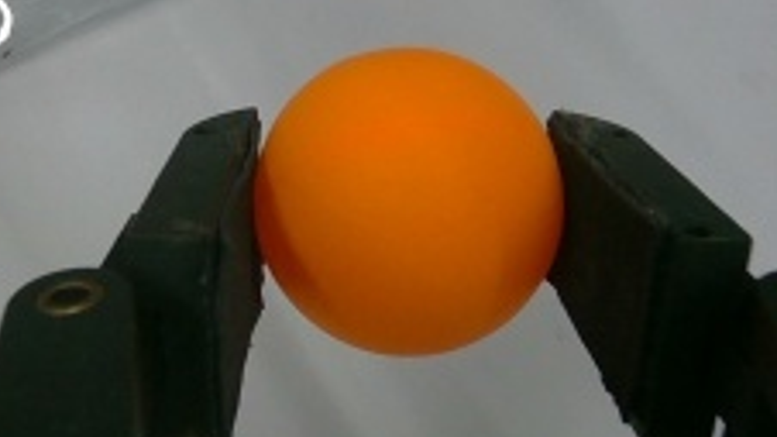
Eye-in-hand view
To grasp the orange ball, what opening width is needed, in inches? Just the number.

1.4

